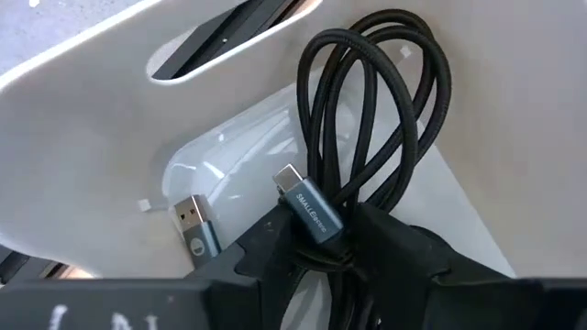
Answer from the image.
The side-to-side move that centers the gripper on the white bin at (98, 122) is 6 cm to the left.
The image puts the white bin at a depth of 8 cm.
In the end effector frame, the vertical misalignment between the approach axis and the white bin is 4 cm up.
